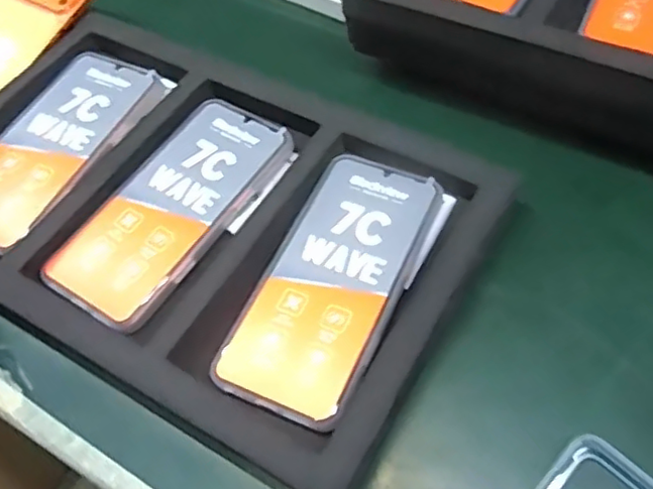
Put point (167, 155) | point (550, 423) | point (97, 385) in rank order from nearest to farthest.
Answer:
point (550, 423), point (97, 385), point (167, 155)

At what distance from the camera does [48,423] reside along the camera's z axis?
1.228 feet

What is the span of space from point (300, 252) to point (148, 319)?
0.315ft

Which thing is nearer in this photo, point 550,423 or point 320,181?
point 550,423

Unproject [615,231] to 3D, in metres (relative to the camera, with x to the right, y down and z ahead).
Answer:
(0.183, -0.008, 0.373)

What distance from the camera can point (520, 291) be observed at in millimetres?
364

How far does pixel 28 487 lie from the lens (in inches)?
42.99

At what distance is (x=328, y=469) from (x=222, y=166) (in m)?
0.21

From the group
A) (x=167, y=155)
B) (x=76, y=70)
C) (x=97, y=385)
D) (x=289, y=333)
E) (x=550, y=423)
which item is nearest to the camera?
(x=550, y=423)

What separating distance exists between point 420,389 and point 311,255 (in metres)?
0.10

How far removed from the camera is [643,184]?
383 mm

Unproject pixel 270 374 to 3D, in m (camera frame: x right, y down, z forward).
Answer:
(-0.029, 0.070, 0.341)

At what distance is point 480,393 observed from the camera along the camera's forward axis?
13.24 inches

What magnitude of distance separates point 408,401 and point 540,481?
8.3cm

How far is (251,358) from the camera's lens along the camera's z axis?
0.35 m

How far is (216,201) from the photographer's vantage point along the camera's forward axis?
1.339 feet

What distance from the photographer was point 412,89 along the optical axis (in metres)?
0.46

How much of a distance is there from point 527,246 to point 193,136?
0.783 ft

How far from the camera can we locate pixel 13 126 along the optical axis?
18.53 inches

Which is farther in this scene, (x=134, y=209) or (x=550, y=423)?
(x=134, y=209)

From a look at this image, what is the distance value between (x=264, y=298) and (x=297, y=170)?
0.290 ft

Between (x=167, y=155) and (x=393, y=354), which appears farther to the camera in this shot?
(x=167, y=155)

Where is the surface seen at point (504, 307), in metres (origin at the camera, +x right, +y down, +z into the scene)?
(0.106, 0.037, 0.361)
